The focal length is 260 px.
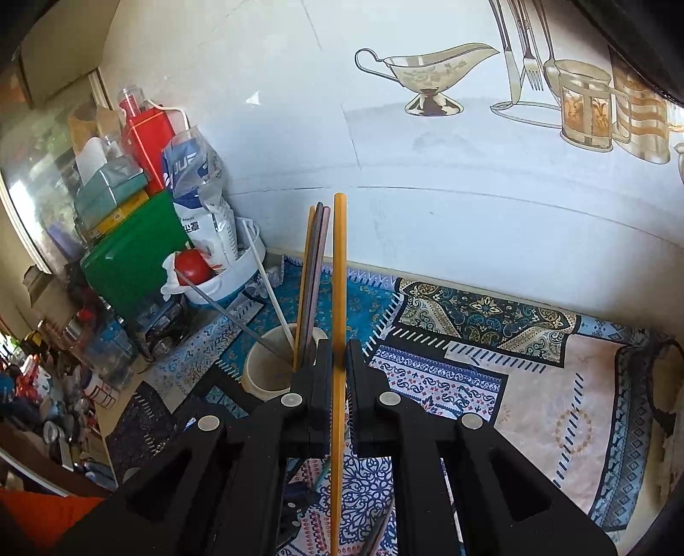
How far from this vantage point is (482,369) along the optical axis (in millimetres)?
263

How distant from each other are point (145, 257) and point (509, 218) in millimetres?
612

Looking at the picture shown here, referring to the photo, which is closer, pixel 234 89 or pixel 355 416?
pixel 355 416

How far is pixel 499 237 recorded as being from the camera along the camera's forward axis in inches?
9.32

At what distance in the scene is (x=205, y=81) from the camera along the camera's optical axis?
29.3 cm

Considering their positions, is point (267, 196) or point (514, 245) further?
point (267, 196)

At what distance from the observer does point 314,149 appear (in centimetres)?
30.0

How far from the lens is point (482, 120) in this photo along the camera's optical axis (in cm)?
17.0

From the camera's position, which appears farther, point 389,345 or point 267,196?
point 267,196

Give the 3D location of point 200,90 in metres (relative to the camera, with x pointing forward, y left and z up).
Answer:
(0.311, 0.224, 0.320)

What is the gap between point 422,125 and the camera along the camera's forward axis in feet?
0.678

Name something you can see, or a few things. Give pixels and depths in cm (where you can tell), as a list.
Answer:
- yellow chopstick (339, 274)
- tiled wall (428, 150): 22.3 cm

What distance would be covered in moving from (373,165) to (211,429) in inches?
11.19

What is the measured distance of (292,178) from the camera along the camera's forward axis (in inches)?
14.11

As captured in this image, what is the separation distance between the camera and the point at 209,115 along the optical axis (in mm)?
346

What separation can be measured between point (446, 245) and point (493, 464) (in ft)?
0.895

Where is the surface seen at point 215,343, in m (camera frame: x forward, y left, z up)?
(0.434, 0.215, -0.110)

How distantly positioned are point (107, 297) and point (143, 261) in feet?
0.378
